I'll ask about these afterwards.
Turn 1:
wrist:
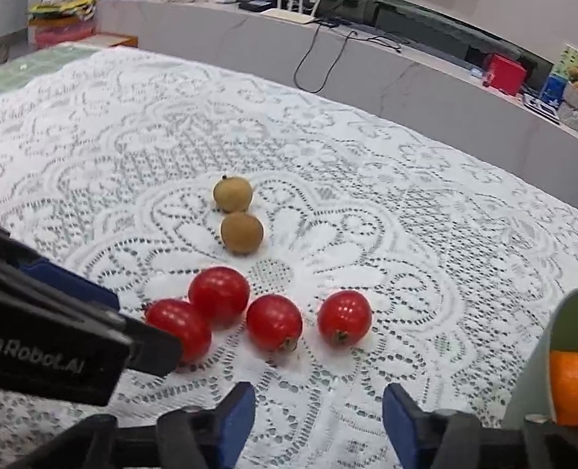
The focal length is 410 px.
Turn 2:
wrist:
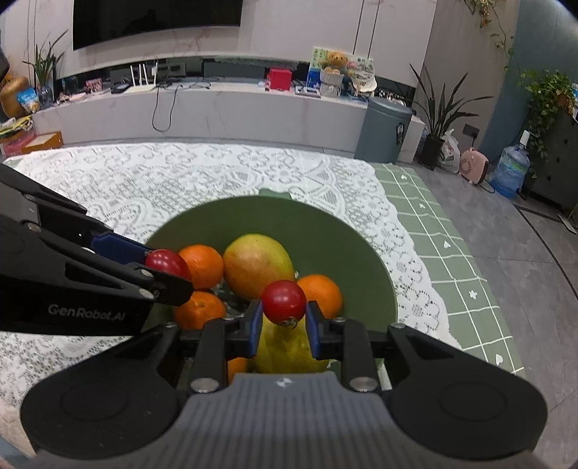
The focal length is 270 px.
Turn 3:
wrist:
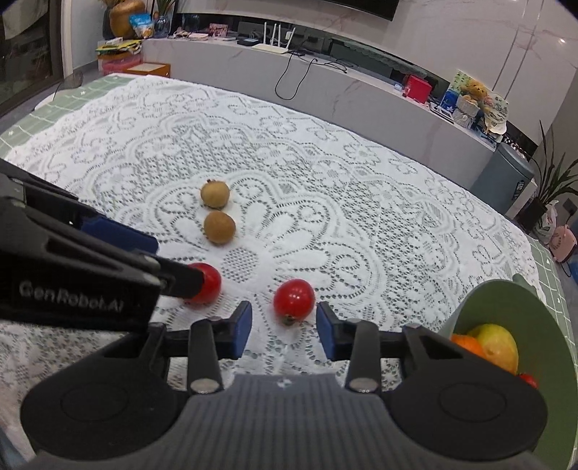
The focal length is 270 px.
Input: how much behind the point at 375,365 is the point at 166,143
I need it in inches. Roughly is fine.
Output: Along the viewing axis, the point at 166,143 lies beyond the point at 375,365 by 10 inches.
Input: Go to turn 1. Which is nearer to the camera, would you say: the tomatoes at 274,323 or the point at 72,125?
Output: Of the point at 72,125 and the tomatoes at 274,323, the one nearer the lens is the tomatoes at 274,323.
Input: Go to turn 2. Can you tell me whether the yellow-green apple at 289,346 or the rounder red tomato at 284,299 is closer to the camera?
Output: In the depth comparison of the yellow-green apple at 289,346 and the rounder red tomato at 284,299, the closer one is the rounder red tomato.
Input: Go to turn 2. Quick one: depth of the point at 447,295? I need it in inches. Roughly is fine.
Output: The camera's distance to the point at 447,295 comes out to 12 inches.
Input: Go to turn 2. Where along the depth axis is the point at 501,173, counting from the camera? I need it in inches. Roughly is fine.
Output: By my estimate, the point at 501,173 is 62 inches from the camera.
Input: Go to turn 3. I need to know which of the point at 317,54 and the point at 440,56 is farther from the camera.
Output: Checking the point at 317,54 against the point at 440,56, the farther from the camera turns out to be the point at 317,54.
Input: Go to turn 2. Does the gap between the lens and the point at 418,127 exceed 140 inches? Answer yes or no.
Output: no
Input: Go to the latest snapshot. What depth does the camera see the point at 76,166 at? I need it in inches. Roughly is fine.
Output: In camera coordinates, the point at 76,166 has a depth of 10 inches.
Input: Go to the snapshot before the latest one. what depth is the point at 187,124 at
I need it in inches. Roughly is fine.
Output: In camera coordinates, the point at 187,124 has a depth of 56 inches.
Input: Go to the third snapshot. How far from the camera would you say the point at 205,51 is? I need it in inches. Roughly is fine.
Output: The camera sees the point at 205,51 at a depth of 51 inches.
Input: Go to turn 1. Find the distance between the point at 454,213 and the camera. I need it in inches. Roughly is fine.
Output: The point at 454,213 appears at a camera distance of 14 inches.
